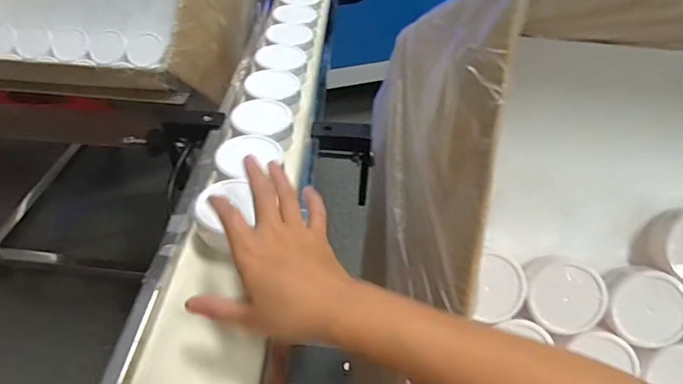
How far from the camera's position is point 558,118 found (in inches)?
20.40

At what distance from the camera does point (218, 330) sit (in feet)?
1.357

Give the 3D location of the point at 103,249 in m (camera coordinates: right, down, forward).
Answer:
(-0.675, 0.163, 1.346)

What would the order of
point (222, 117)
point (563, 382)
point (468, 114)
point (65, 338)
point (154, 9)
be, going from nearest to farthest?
1. point (563, 382)
2. point (468, 114)
3. point (222, 117)
4. point (154, 9)
5. point (65, 338)

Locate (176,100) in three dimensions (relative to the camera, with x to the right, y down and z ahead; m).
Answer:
(-0.261, -0.145, 0.751)

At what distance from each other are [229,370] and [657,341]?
16.22 inches

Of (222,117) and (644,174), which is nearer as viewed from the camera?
(644,174)

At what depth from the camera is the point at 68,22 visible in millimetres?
929

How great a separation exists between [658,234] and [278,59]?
0.510 metres

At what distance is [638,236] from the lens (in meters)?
0.518

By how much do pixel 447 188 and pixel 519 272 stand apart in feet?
0.576

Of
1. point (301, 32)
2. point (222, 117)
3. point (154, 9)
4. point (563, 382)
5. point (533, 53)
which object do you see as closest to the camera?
point (563, 382)

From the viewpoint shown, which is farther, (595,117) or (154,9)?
(154,9)

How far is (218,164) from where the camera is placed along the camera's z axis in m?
0.525

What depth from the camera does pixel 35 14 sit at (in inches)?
36.70

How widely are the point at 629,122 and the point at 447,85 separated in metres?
0.265

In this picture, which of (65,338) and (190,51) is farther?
(65,338)

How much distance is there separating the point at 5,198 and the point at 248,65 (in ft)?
2.579

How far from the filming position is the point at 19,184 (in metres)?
1.149

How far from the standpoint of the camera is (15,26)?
92.8cm

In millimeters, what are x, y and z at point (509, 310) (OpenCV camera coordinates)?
(168, 118, 498)

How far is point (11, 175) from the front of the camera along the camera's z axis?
3.707 ft

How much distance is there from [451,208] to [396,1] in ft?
3.938
